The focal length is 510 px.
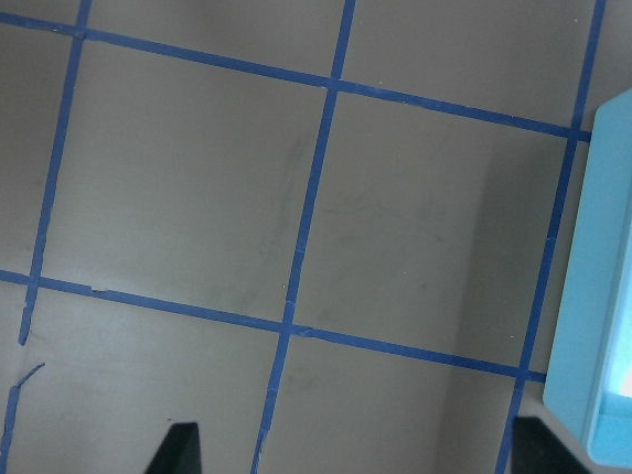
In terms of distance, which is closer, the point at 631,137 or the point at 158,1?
the point at 631,137

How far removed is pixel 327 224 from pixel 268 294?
89mm

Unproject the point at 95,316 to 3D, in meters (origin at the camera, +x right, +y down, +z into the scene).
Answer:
(-0.214, 0.078, 0.496)

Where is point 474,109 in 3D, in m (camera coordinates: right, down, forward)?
(0.152, -0.122, 0.495)

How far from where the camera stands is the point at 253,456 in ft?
1.66

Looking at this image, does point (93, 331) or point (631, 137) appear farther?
point (93, 331)

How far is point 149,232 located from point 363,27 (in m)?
0.28

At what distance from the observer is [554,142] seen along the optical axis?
0.50 m

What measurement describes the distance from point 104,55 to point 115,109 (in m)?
0.05

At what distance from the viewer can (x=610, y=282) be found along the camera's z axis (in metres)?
0.42

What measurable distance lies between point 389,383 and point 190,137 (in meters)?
0.31

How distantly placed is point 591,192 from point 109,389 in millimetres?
496

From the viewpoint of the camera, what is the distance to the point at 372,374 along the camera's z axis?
1.653ft

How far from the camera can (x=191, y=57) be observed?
1.598ft

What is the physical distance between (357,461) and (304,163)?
29.9 centimetres

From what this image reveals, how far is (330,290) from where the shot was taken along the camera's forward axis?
500mm

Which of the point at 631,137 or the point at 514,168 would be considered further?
the point at 514,168

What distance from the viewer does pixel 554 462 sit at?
119 mm

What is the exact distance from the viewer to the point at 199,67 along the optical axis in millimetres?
487

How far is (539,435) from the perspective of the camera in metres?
0.13

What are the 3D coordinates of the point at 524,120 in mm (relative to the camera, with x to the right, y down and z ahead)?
(201, -112, 497)
